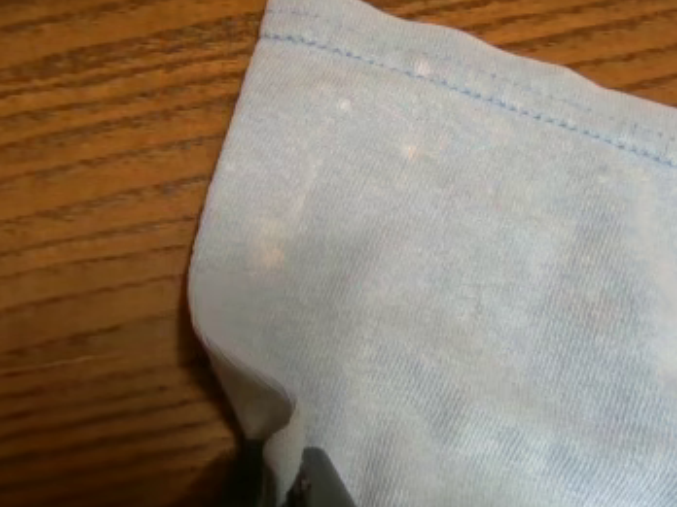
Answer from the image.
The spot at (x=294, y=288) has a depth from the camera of 4.5 in.
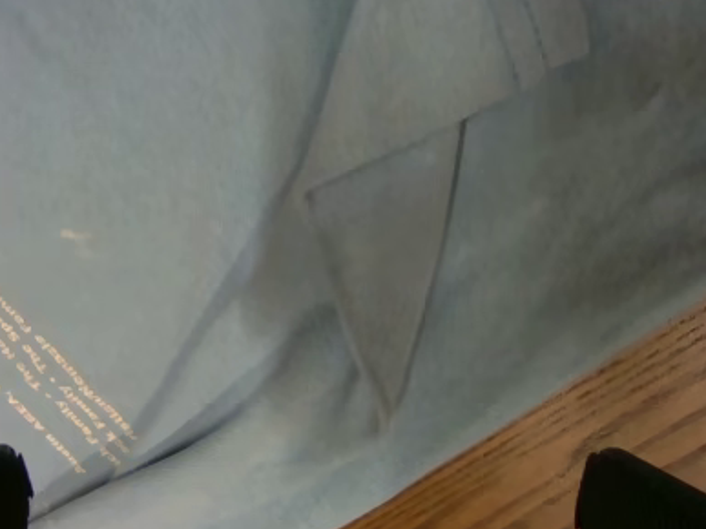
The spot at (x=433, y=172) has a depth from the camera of 5.8 in.
